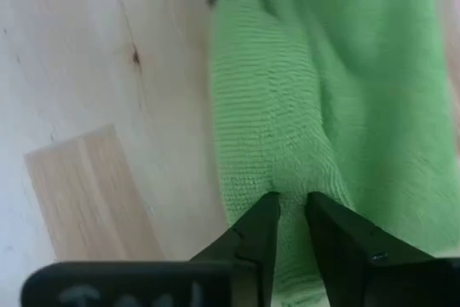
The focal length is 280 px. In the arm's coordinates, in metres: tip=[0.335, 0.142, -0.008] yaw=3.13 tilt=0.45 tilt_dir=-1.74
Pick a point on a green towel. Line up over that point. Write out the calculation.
Green towel: at (290, 181)
Where the gripper would land: (293, 201)
Gap right in the picture ≈ -0.002 m
Gap up in the picture ≈ 0.008 m
Picture right, in the arm's axes = (cos(yaw), sin(yaw)) = (cos(3.13), sin(3.13)) = (-1.000, 0.012)
Picture up, in the arm's axes = (-sin(yaw), cos(yaw)) = (-0.012, -1.000)
Move = gap right × picture right + gap up × picture up = -0.002 × (-1.000, 0.012) + 0.008 × (-0.012, -1.000) = (0.002, -0.008) m
New position = tip + move = (0.335, 0.142) + (0.002, -0.008) = (0.337, 0.134) m
Distance to move = √(0.002² + (-0.008)²) = 0.008 m
Lined up before the move (within 0.02 m)? 0.008 < 0.02, so yes
